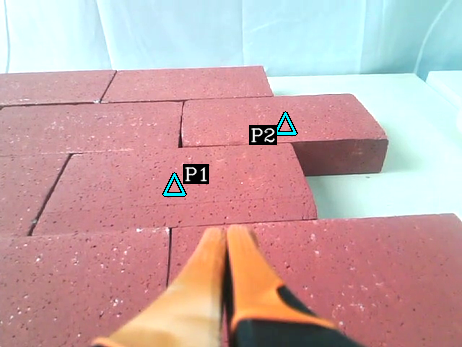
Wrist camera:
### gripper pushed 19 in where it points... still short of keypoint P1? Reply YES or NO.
NO

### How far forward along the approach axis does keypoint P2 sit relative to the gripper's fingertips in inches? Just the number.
12.3

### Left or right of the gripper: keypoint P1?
left

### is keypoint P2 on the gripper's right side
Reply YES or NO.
YES

